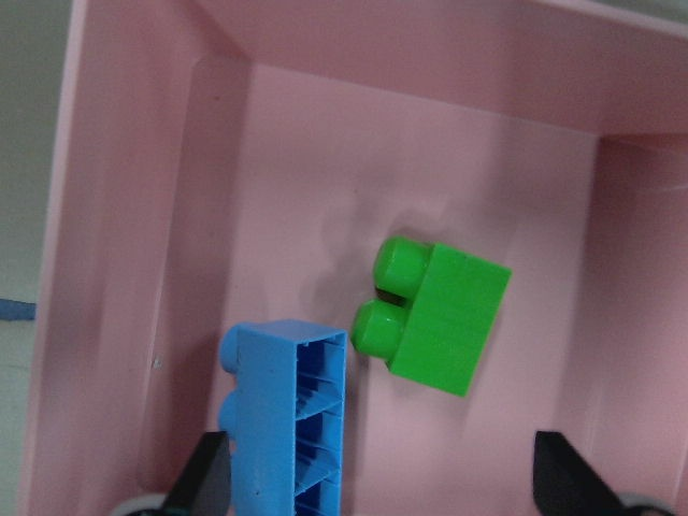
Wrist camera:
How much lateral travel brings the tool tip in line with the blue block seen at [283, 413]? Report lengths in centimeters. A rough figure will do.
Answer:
4 centimeters to the left
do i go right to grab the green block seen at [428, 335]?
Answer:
yes
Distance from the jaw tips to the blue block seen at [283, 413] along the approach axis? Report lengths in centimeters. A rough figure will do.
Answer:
4 centimeters
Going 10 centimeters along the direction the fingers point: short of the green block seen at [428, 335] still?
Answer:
no
